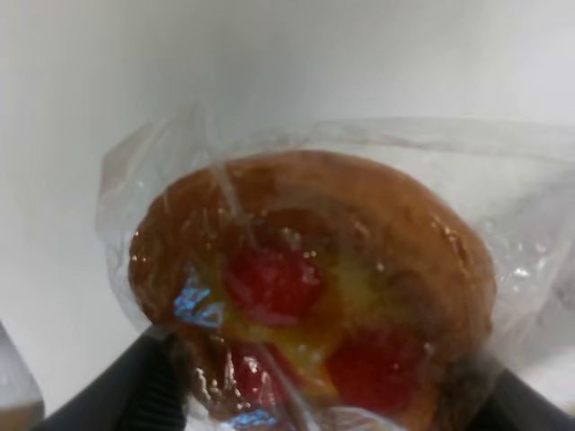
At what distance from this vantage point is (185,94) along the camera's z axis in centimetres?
21.7

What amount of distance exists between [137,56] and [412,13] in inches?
4.12

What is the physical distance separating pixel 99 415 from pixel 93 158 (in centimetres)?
15.4

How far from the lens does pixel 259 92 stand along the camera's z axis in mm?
217

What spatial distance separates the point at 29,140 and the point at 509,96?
0.194m

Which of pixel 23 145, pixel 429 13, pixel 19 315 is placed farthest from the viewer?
pixel 19 315

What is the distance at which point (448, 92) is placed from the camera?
0.215 m

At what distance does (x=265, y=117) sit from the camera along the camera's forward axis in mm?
221

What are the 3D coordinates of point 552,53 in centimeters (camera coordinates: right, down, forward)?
(9.9, -6.1, 20.9)

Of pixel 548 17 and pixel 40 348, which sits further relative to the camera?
pixel 40 348

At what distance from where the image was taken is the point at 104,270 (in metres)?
0.255

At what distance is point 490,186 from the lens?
0.232m

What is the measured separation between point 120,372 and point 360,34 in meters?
0.153

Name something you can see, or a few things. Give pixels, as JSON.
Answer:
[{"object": "tart", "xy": [310, 297]}]

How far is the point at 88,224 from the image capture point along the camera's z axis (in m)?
0.244

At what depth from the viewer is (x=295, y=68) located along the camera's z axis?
212mm

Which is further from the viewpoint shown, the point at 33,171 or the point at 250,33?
the point at 33,171

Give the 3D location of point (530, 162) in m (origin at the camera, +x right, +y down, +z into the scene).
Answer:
(0.100, -0.022, 0.228)
